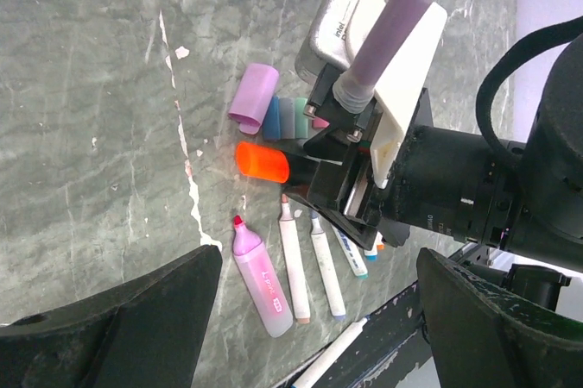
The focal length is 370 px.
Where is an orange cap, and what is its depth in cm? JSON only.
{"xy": [262, 161], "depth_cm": 24.7}
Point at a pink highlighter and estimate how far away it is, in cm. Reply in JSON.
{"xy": [249, 246], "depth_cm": 25.8}
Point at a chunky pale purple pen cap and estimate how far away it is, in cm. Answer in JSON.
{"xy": [256, 88], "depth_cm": 24.3}
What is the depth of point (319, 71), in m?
0.128
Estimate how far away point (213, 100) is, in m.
0.240
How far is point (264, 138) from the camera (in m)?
0.269
